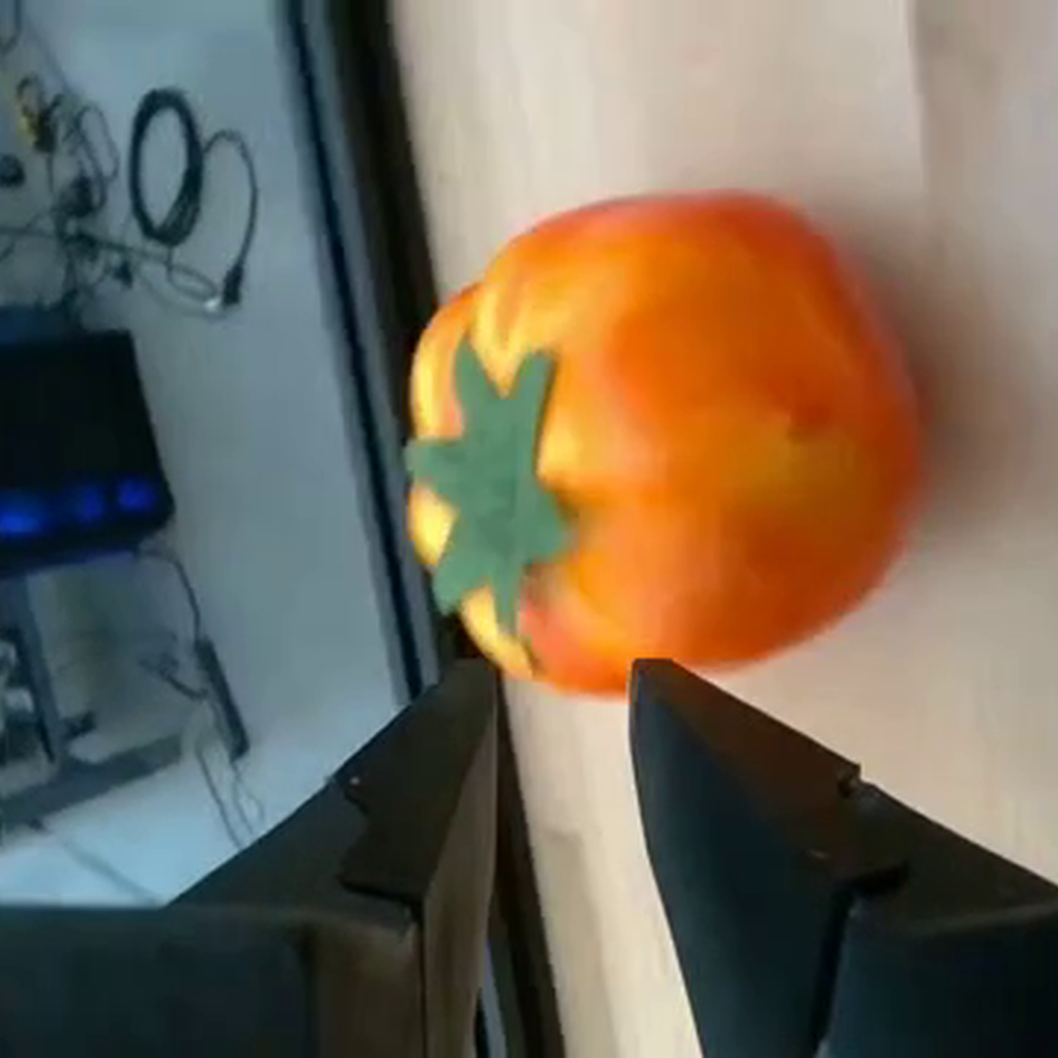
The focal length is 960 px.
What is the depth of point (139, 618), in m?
2.467
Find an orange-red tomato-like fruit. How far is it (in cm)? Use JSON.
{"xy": [730, 436], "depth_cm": 11.6}
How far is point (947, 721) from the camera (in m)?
0.158
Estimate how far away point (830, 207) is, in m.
0.153
